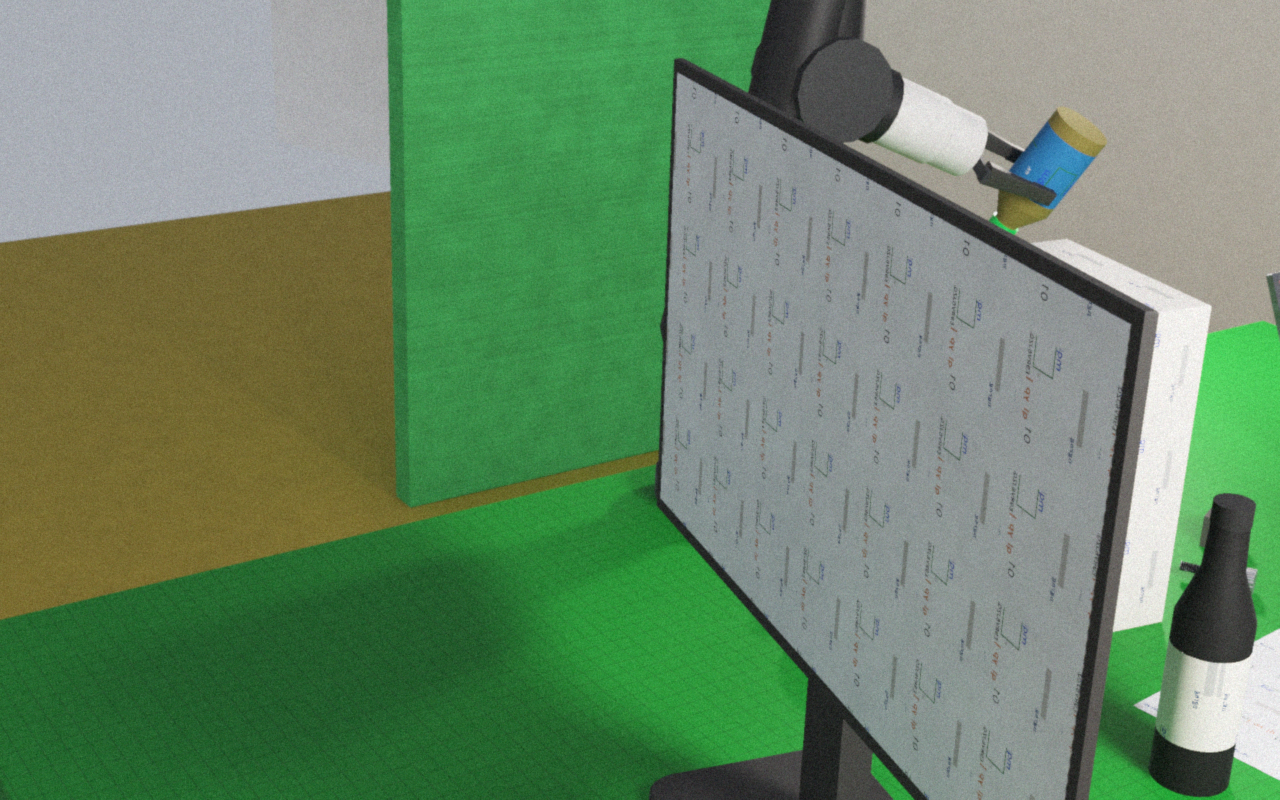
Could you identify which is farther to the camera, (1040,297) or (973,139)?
(973,139)

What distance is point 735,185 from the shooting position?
1.279 metres

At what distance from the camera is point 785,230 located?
1.209m

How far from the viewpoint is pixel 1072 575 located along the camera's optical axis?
0.928 m

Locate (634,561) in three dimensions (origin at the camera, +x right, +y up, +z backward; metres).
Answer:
(-0.005, -0.151, -1.708)

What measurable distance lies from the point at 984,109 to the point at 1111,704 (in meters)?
3.802

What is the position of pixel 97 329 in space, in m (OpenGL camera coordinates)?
(-1.446, 0.188, -4.880)

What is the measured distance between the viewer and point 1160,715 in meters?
1.381

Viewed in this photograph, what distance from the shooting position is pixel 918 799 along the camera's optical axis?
1.115 meters

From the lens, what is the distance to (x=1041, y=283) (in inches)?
36.51

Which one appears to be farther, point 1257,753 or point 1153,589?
point 1153,589

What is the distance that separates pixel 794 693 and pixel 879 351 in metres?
0.479

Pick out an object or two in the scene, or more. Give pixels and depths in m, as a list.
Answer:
- bottle [1050,166]: 1.805 m

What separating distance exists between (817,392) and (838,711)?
21.3 centimetres

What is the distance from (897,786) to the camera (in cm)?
137.7

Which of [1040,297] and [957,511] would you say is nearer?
[1040,297]

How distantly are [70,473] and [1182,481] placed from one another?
9.821 ft

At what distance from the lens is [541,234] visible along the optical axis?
152.23 inches
